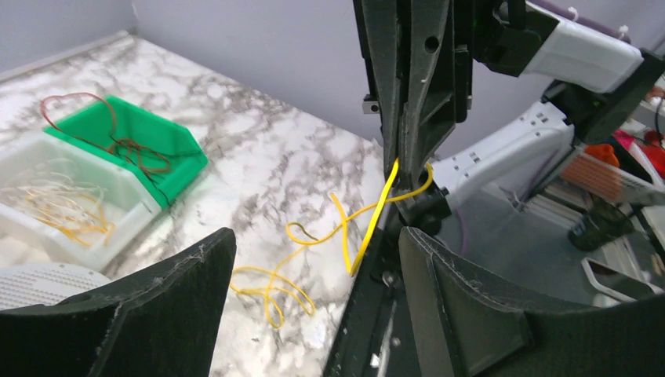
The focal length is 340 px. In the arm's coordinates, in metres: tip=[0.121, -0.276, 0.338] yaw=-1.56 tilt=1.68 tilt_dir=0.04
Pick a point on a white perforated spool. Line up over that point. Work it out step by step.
White perforated spool: pixel (40, 283)
Where the gripper would land: below the picture
Gap right in the picture ≈ -0.231 m
Gap up in the picture ≈ 0.092 m
Picture right, in the arm's axes = (cos(yaw), sin(yaw)) = (cos(-1.56), sin(-1.56)) = (0.011, -1.000)
Picture up, in the arm's axes = (-sin(yaw), cos(yaw)) = (1.000, 0.011)
Move = gap right · picture right + gap up · picture up = -0.231 · (0.011, -1.000) + 0.092 · (1.000, 0.011) = (0.089, 0.232) m
New position = tip + move = (0.121, -0.276) + (0.089, 0.232) = (0.210, -0.044) m
Length of the move = √(0.089² + 0.232²) = 0.248 m
Lined up to begin with (within 0.02 m)? 0.248 ≥ 0.02, so no
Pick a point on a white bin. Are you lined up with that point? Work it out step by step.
White bin: pixel (130, 207)
Where the gripper would land: below the picture
Gap right in the picture ≈ -0.213 m
Gap up in the picture ≈ 0.246 m
Picture right, in the arm's axes = (cos(yaw), sin(yaw)) = (cos(-1.56), sin(-1.56)) = (0.011, -1.000)
Picture up, in the arm's axes = (-sin(yaw), cos(yaw)) = (1.000, 0.011)
Move = gap right · picture right + gap up · picture up = -0.213 · (0.011, -1.000) + 0.246 · (1.000, 0.011) = (0.244, 0.216) m
New position = tip + move = (0.121, -0.276) + (0.244, 0.216) = (0.365, -0.060) m
Length of the move = √(0.244² + 0.216²) = 0.326 m
Lined up (within 0.02 m)? 0.326 ≥ 0.02, so no
